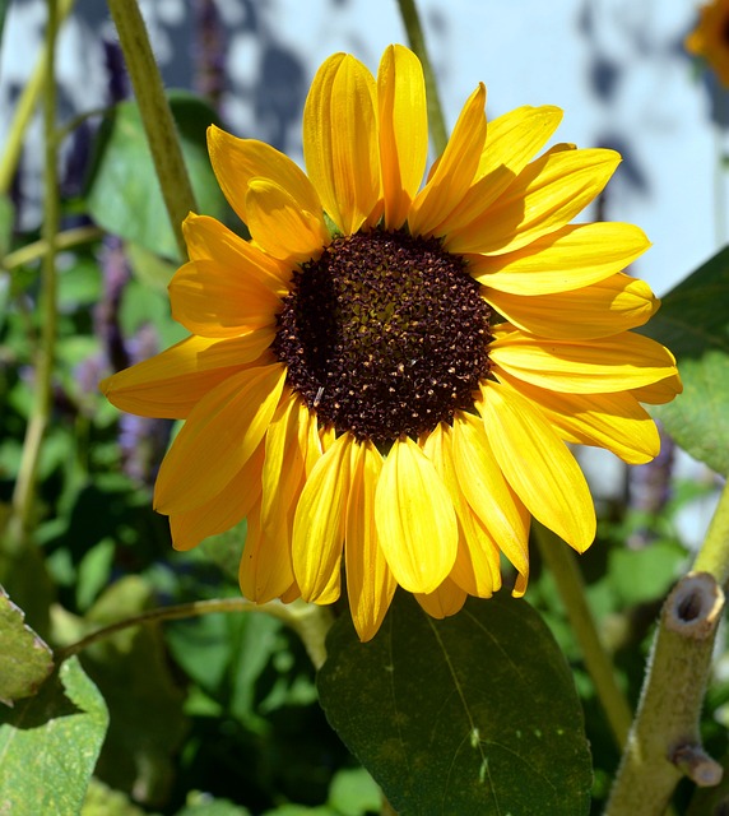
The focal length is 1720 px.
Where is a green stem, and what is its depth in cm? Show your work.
Location: (196, 608)
Edges: (56, 652), (332, 619)
Size in pixels = sqrt((332 - 56)**2 + (652 - 619)**2) = 278 px
Real size ~ 6.8 cm
Depth = focal length * real size / size in pixels = 1720 * 6.8 / 278 = 42.1 cm
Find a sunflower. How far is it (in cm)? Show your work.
Location: (398, 352)
Edges: (270, 597), (525, 107)
Size in pixels = sqrt((525 - 270)**2 + (597 - 107)**2) = 552 px
Real size ~ 12.1 cm
Depth = focal length * real size / size in pixels = 1720 * 12.1 / 552 = 37.7 cm
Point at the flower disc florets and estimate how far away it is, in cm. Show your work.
Location: (385, 334)
Edges: (288, 296), (484, 375)
Size in pixels = sqrt((484 - 288)**2 + (375 - 296)**2) = 211 px
Real size ~ 4.9 cm
Depth = focal length * real size / size in pixels = 1720 * 4.9 / 211 = 39.9 cm
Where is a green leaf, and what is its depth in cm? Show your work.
Location: (134, 696)
Edges: (121, 579), (149, 803)
Size in pixels = sqrt((149 - 121)**2 + (803 - 579)**2) = 226 px
Real size ~ 7.3 cm
Depth = focal length * real size / size in pixels = 1720 * 7.3 / 226 = 55.6 cm
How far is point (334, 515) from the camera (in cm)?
37.4
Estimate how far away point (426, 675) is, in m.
0.398
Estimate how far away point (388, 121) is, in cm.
36.9
